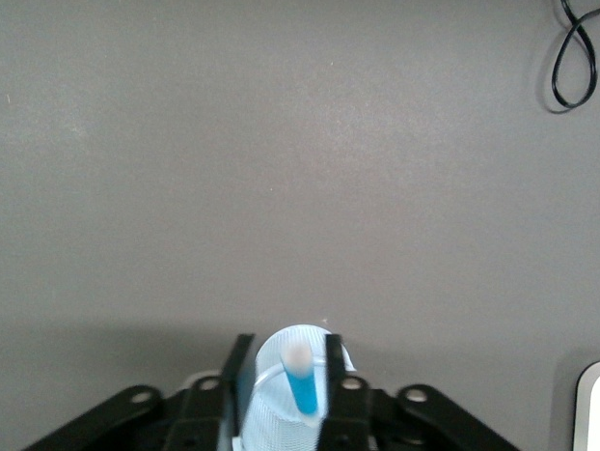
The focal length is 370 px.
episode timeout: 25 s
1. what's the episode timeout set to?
The episode timeout is 25 s.
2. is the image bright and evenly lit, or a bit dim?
A bit dim, soft shadows
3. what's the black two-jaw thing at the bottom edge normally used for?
It's a gripper, used for grasping and holding objects.
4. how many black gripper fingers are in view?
There are two gripper fingers in view.
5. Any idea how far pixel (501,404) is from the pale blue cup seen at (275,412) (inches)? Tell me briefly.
Close to 7.8 inches.
